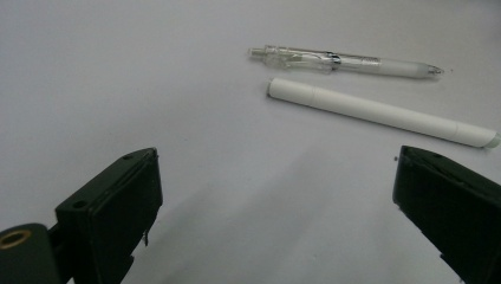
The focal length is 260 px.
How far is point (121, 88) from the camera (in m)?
0.159
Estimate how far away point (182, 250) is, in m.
0.111
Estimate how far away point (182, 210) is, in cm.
12.1
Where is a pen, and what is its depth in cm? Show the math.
Position in the image: (345, 59)
Edges: (248, 55), (443, 71)
Span in pixels = √((443 − 248)² + (71 − 55)²) = 196 px
Actual span ≈ 15.2 cm
Distance = focal length × actual span ÷ span in pixels = 260 × 15.2 ÷ 196 = 20.2 cm
